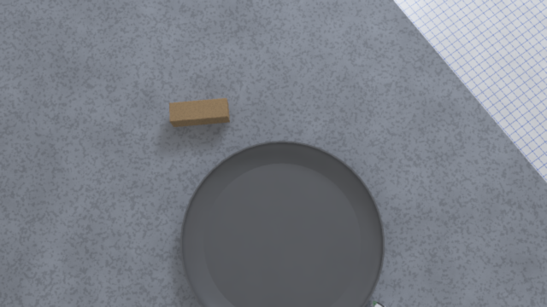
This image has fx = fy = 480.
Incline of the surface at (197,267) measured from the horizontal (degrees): 24°
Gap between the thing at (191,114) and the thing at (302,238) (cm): 5 centimetres
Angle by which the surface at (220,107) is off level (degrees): 0°
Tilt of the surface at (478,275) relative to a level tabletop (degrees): 0°
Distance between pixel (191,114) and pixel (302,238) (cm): 21 centimetres
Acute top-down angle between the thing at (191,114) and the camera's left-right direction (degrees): 5°
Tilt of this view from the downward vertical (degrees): 13°
